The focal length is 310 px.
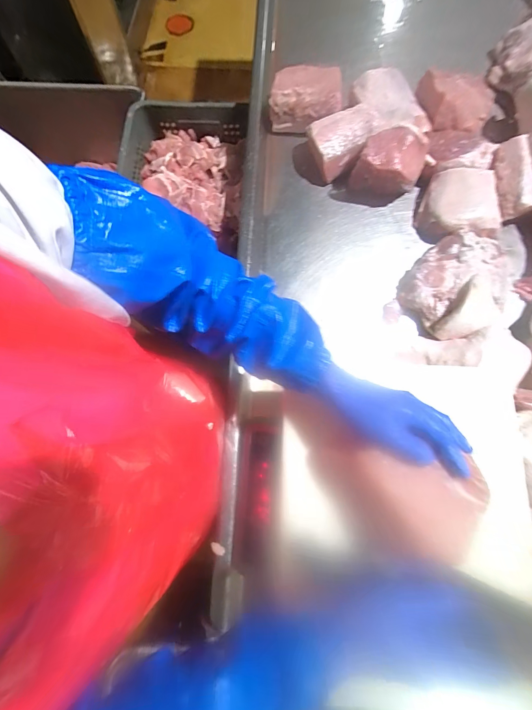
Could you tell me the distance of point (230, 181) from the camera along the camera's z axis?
82.1 cm

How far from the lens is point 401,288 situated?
581 millimetres

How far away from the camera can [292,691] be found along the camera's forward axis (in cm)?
59.3

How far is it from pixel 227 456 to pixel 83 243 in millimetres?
382

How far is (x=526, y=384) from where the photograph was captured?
0.497 metres

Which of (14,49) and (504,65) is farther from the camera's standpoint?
(14,49)

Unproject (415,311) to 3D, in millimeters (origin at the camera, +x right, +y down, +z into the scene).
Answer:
(272, -79, 559)

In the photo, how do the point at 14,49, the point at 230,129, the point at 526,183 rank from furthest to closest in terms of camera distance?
the point at 14,49, the point at 230,129, the point at 526,183

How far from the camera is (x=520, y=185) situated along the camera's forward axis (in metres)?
0.556

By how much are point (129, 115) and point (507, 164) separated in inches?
35.66

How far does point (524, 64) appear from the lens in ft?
2.076

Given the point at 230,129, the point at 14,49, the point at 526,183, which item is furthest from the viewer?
the point at 14,49

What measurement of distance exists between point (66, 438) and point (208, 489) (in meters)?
0.265

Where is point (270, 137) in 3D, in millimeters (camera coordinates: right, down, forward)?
(11, -495, 700)

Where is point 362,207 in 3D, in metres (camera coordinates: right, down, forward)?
(0.199, -0.306, 0.636)

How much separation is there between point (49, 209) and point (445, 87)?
74.2 centimetres

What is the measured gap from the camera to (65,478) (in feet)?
0.564

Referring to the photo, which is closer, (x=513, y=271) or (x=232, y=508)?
(x=232, y=508)

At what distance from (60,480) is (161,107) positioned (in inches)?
39.08

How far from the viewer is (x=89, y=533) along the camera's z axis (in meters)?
0.185

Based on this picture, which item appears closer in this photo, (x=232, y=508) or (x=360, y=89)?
(x=232, y=508)

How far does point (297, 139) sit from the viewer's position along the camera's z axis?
691 mm

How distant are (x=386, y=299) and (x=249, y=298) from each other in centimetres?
36.0
